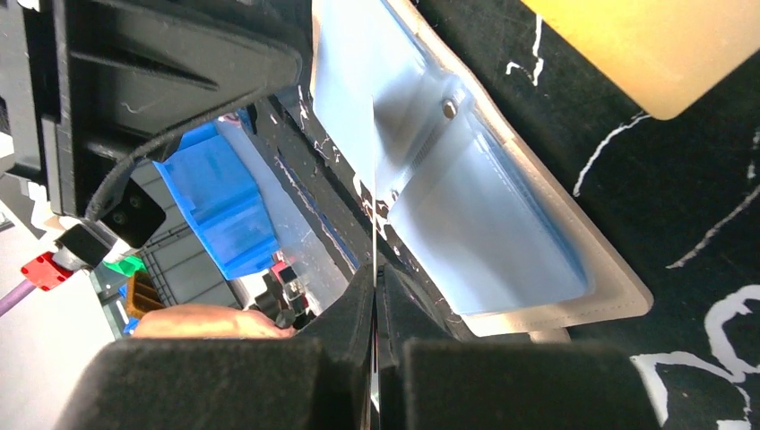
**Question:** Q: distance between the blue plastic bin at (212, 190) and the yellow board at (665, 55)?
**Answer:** ~592 mm

